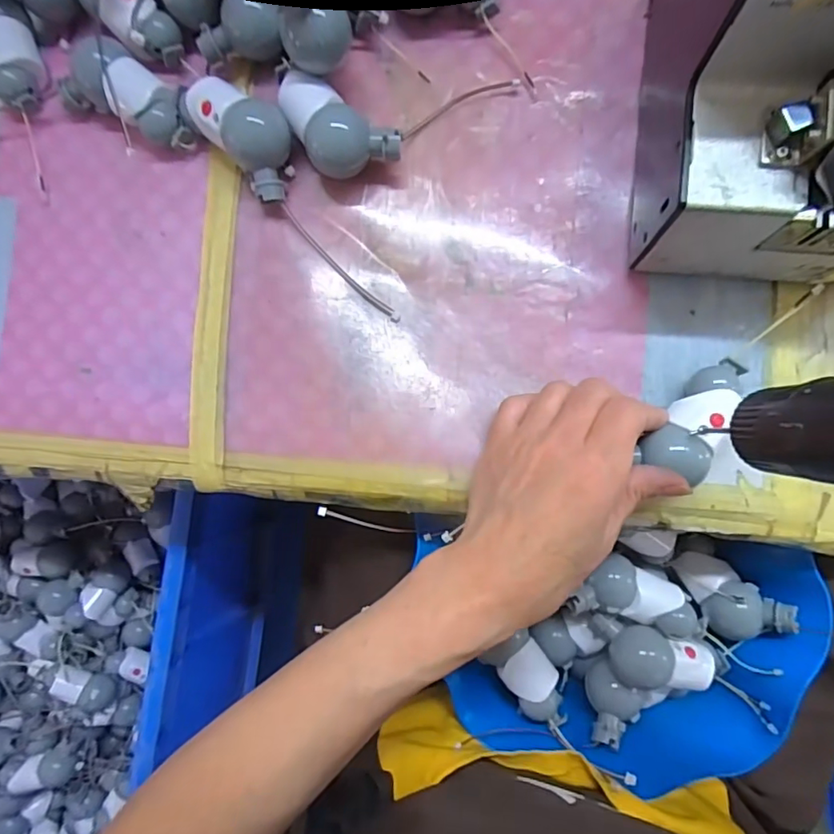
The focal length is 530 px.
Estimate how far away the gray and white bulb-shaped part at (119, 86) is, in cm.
31.5
